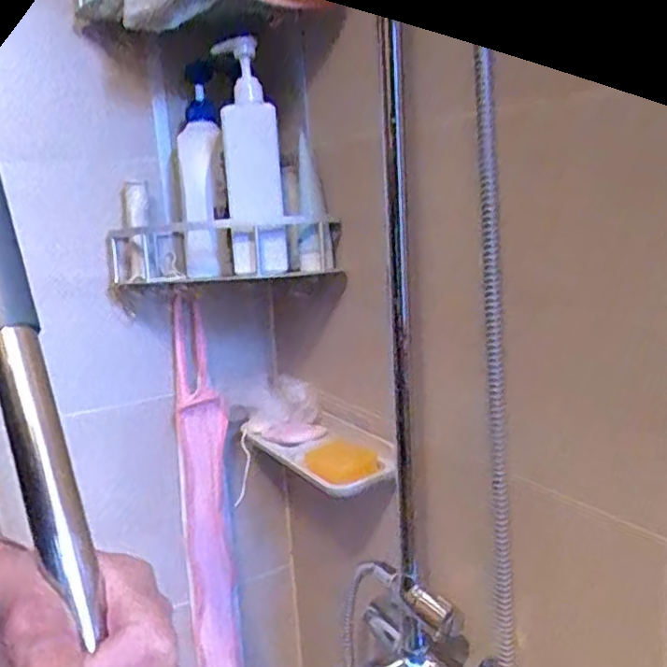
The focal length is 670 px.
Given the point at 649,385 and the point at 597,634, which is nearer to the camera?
the point at 597,634

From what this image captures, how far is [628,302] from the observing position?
585mm

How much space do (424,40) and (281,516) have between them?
2.190 feet

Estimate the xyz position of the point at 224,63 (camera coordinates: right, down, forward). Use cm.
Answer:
(-12.1, -30.0, 74.1)

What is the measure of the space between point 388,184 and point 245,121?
244 mm

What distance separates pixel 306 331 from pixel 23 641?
62.6cm

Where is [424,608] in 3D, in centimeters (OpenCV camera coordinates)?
(8.4, 25.3, 61.1)

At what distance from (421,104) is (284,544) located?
0.658 meters

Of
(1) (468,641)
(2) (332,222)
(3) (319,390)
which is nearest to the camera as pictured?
(1) (468,641)

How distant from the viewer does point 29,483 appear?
277 millimetres

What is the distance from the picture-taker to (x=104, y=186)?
0.788 metres

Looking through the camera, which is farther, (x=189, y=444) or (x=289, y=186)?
(x=189, y=444)

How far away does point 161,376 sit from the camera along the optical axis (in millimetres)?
857

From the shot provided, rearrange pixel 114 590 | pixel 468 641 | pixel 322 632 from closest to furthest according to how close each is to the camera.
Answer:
pixel 114 590
pixel 468 641
pixel 322 632

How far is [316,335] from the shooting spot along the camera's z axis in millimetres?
834

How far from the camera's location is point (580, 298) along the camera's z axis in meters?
0.620

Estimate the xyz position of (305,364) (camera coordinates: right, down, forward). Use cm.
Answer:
(-3.5, 4.0, 85.1)

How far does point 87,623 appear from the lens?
10.20 inches

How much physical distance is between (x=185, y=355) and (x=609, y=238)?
0.556m

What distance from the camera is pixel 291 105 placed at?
29.56 inches

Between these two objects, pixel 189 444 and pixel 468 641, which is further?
pixel 189 444

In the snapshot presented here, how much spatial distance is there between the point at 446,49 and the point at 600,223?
248 mm

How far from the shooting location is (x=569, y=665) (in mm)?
542
